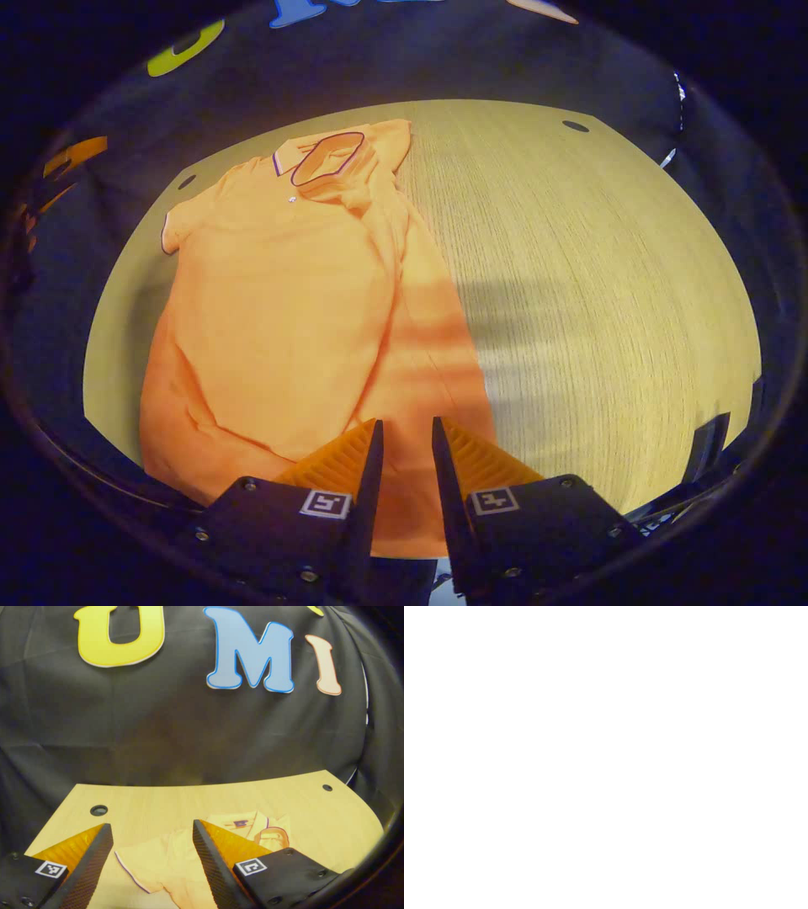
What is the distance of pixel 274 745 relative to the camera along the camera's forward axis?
0.631 metres

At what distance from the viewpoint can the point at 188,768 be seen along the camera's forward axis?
58.9 centimetres

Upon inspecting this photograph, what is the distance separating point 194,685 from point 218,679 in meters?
0.082

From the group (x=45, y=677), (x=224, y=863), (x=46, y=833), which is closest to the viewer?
(x=224, y=863)

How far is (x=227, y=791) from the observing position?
1.946 feet

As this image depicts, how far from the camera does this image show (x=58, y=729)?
427 mm

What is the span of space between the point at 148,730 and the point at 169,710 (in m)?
0.096

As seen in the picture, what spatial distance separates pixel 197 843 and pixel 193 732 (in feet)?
1.450

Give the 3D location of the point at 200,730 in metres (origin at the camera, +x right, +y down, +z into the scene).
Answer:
(-0.004, -0.093, 0.544)

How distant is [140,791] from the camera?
0.534 meters

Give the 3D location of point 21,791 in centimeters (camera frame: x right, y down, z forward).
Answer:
(-80.0, 21.6, 45.9)

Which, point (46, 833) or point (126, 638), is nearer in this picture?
point (46, 833)

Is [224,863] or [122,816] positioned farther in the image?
[122,816]

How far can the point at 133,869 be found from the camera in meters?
0.260

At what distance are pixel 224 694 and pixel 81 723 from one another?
0.472 metres

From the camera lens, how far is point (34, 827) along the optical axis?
0.540 metres

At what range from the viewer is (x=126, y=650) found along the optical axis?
401mm

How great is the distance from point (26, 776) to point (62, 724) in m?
0.359

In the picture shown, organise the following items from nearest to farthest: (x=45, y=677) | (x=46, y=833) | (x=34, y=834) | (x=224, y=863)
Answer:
1. (x=224, y=863)
2. (x=46, y=833)
3. (x=45, y=677)
4. (x=34, y=834)

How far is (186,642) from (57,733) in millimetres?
559

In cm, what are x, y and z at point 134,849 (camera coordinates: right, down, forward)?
(-12.7, 23.4, 31.2)

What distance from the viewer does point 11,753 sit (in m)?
0.388
